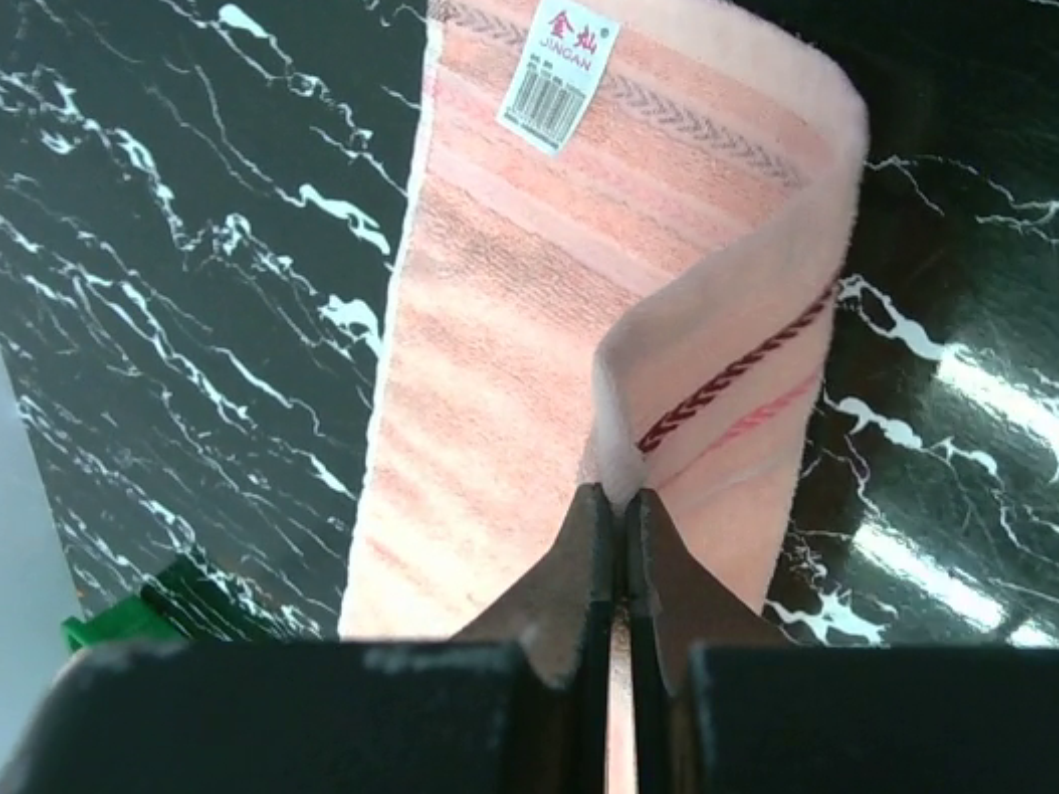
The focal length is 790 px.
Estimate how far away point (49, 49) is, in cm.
38.7
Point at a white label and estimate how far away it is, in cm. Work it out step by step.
Pixel: (563, 61)
Endpoints: (532, 142), (583, 6)
Size in pixels = sqrt((583 - 532)^2 + (142 - 6)^2) = 145 px
Real size: about 4.7 cm
Depth = focal length * real size / size in pixels = 790 * 4.7 / 145 = 25.6 cm
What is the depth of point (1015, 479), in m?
0.24
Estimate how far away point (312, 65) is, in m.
0.30
